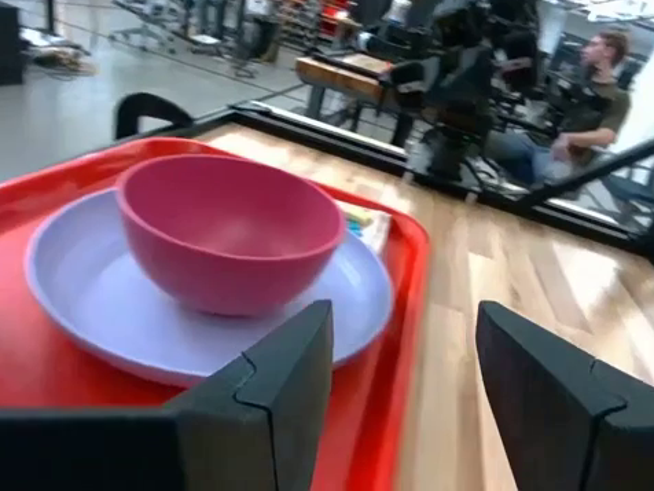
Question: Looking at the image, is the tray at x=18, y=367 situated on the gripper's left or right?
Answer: left

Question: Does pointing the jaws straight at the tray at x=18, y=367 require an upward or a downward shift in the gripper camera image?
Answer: down

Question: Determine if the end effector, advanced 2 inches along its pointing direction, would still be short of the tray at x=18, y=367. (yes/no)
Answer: yes

